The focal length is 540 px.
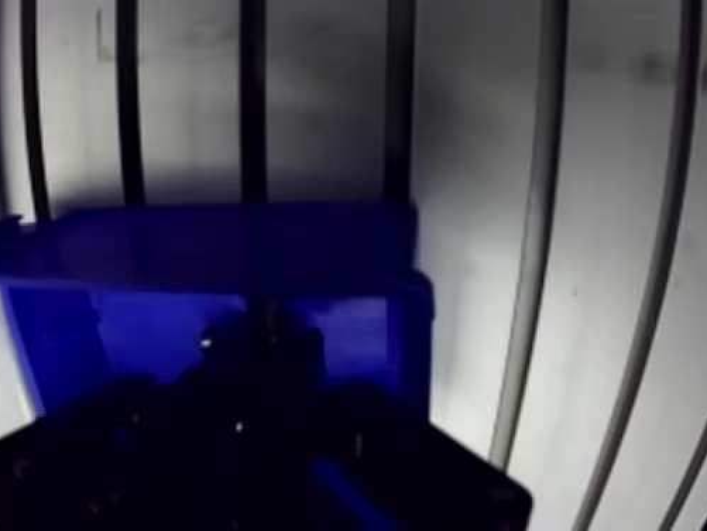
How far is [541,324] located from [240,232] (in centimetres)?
11.2

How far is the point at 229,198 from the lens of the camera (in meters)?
0.191

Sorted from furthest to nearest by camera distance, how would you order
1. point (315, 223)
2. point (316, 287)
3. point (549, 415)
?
1. point (549, 415)
2. point (315, 223)
3. point (316, 287)

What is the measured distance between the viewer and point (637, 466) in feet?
0.688

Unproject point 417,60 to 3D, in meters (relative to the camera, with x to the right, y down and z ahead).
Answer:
(0.020, -0.066, 0.165)

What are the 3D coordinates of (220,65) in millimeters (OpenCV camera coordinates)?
(-46, -69, 174)

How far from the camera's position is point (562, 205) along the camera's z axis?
0.175 metres

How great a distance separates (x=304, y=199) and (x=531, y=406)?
0.120m

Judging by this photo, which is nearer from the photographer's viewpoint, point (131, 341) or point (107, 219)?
point (107, 219)

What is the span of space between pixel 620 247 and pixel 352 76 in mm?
111

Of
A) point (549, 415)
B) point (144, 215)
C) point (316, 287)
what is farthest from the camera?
point (549, 415)

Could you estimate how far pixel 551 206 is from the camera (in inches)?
7.12

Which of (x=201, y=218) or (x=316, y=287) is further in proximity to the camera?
(x=201, y=218)

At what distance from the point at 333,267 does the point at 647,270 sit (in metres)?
0.122

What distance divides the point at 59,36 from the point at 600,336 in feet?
0.789

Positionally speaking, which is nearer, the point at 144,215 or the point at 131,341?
the point at 144,215

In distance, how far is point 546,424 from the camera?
206 millimetres

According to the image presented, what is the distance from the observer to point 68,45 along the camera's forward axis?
17.7cm

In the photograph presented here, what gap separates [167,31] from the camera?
172mm

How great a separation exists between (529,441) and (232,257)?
0.148 meters

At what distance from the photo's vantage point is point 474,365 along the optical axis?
0.201 meters

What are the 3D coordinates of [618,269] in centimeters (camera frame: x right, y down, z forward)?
(9.6, 0.1, 17.9)

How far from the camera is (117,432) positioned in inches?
4.77
